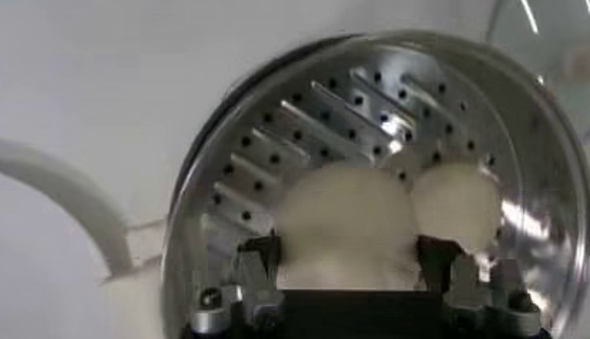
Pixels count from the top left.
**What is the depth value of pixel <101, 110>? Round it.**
~44 cm

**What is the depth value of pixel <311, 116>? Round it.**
~34 cm

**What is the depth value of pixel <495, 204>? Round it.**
~36 cm

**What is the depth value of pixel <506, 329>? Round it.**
~15 cm

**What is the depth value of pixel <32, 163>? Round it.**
~44 cm

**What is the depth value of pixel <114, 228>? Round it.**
~47 cm

